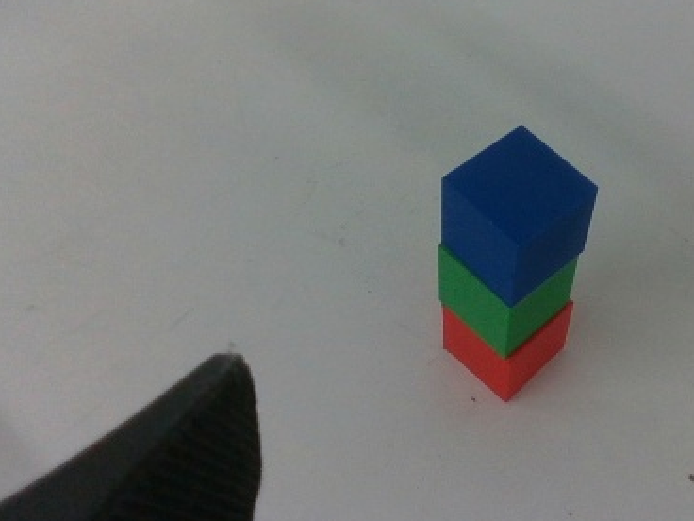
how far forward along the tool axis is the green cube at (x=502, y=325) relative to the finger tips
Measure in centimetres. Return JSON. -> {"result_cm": 26.7}
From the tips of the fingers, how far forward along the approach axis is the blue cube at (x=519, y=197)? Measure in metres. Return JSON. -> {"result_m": 0.248}
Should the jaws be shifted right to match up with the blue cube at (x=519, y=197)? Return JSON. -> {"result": true}
